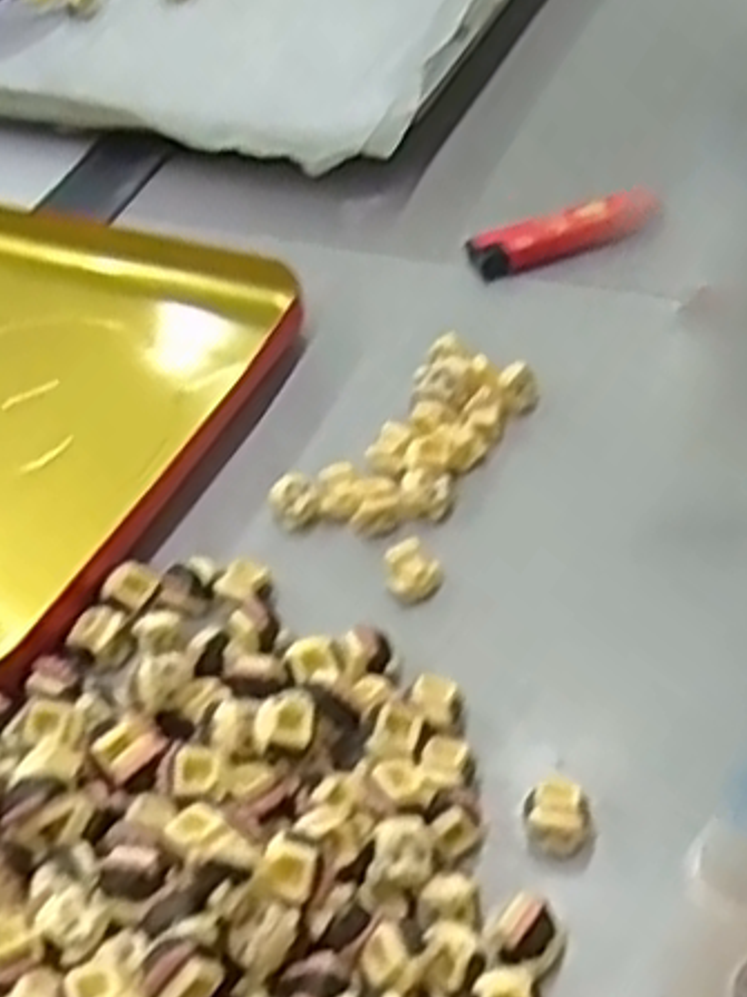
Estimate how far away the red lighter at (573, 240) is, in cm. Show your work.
Edges: (470, 262), (658, 205)
Real size ≈ 7.6 cm
Size in pixels = sqrt((658 - 470)^2 + (262 - 205)^2) = 196 px
Focal length ≈ 1340 px
Distance from the camera = focal length * real size / size in pixels = 1340 * 7.6 / 196 = 52.0 cm
